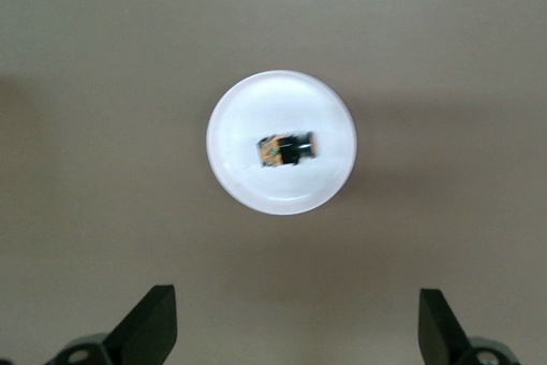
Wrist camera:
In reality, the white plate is 186 mm wide.
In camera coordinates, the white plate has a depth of 518 mm.
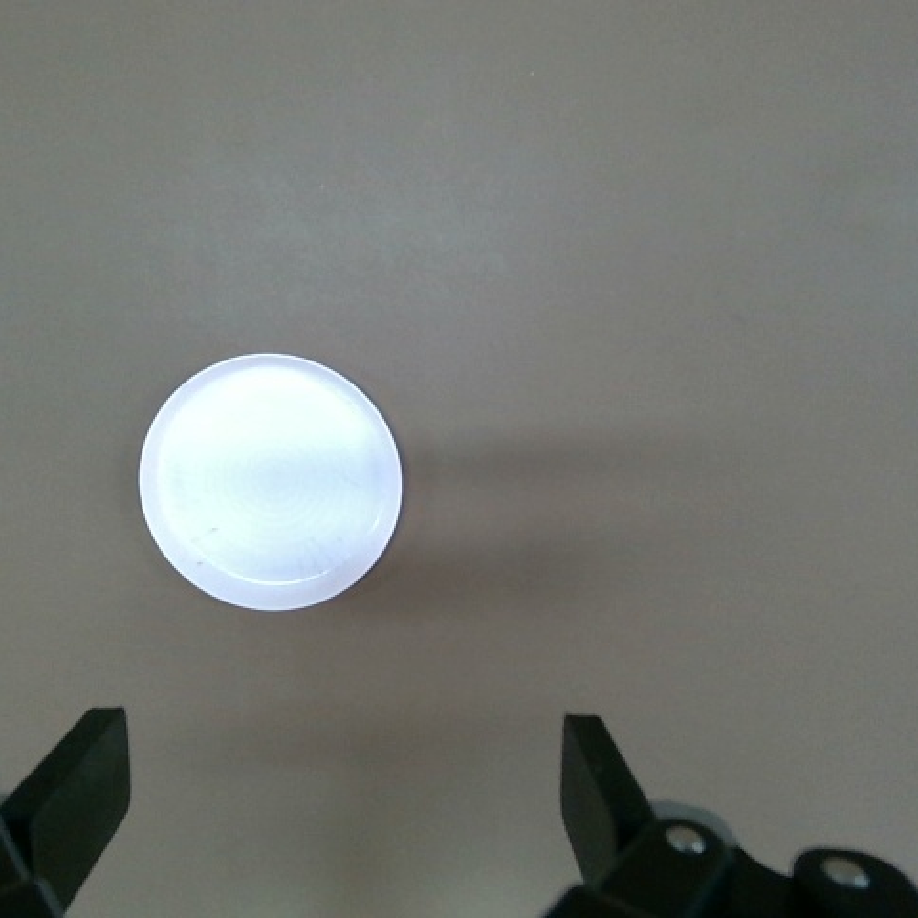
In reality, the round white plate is 184 mm wide.
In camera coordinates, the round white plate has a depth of 532 mm.
